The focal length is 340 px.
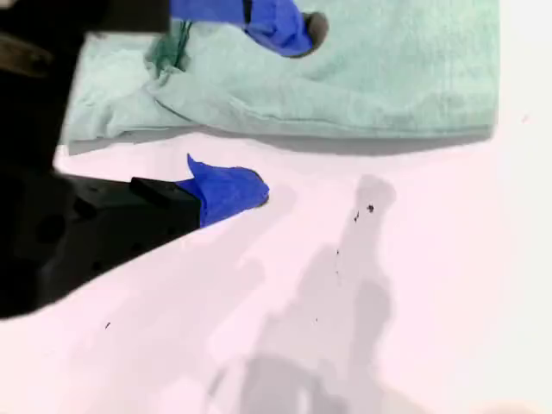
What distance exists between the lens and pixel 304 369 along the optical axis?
14.1 centimetres

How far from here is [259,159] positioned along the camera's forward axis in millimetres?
180

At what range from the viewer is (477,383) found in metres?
0.113

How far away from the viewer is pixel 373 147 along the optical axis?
5.95 inches

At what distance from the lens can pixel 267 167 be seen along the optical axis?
176 mm

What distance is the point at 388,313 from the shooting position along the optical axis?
0.432ft

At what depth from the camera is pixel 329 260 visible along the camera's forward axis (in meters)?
0.148

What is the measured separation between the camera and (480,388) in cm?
11.2
